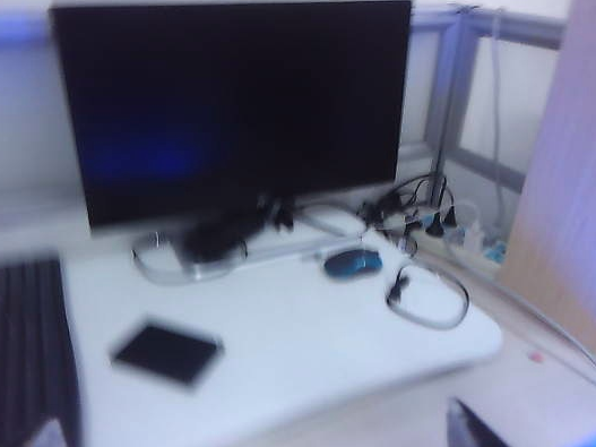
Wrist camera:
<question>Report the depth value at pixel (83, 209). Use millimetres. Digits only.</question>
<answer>828</answer>
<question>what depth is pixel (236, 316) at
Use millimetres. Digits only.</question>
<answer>731</answer>
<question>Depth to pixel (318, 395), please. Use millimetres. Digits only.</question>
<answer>610</answer>
